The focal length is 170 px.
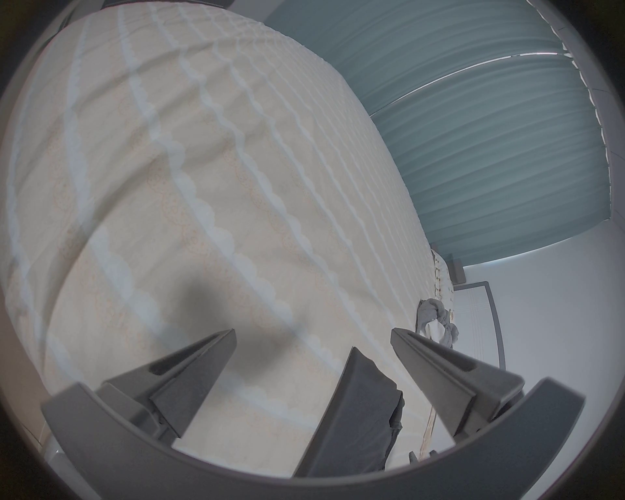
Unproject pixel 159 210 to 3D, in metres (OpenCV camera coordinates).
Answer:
(-0.112, -0.029, 0.096)

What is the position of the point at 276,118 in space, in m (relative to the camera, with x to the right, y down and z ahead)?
(-0.054, -0.200, 0.213)

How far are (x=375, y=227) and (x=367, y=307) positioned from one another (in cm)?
18.9

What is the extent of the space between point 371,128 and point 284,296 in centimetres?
99.9

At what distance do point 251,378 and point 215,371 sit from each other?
2.63 inches

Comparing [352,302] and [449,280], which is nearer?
[352,302]

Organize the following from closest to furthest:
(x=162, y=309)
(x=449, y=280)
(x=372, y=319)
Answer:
(x=162, y=309) → (x=372, y=319) → (x=449, y=280)

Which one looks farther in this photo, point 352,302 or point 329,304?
point 352,302

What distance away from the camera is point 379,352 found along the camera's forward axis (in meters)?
0.270

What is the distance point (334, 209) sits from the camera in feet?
0.862

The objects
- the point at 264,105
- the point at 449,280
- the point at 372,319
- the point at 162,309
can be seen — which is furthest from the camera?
the point at 449,280

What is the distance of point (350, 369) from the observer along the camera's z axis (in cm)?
19.4

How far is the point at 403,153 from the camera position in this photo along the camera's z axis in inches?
47.29

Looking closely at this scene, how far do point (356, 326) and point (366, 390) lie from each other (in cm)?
10.3

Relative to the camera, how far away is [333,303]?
0.689 ft

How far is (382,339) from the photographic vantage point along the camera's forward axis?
0.288 m

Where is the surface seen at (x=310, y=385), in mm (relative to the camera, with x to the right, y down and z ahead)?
(-2, 147, 154)

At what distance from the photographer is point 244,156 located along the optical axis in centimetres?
16.2

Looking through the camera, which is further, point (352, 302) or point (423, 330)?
point (423, 330)

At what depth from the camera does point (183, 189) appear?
0.365 ft

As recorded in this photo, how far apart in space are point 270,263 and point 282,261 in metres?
0.015

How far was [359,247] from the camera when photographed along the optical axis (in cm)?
29.2

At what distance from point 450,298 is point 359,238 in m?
1.056
